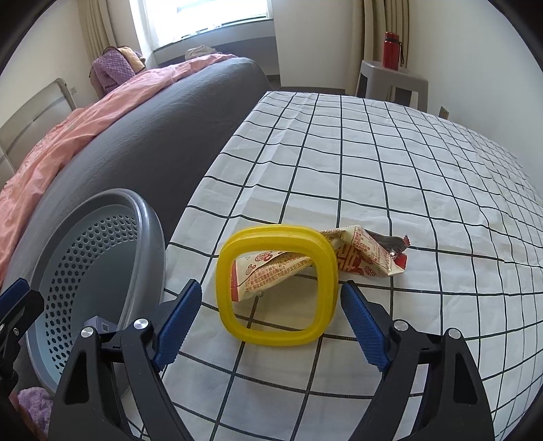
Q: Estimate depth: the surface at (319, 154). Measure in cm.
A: 22.5 centimeters.
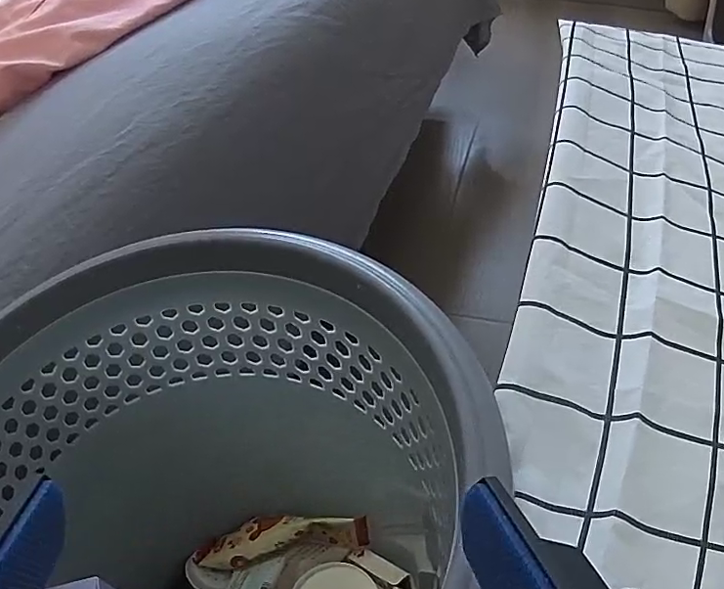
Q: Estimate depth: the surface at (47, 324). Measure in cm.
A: 27.3 centimeters.
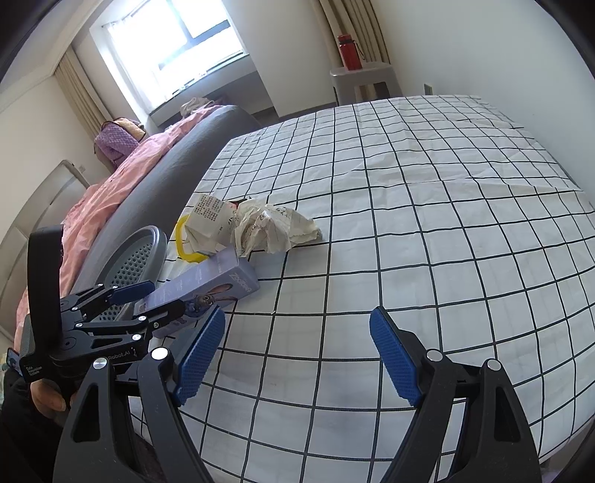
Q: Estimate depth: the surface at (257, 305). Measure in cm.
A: 21.5 centimeters.
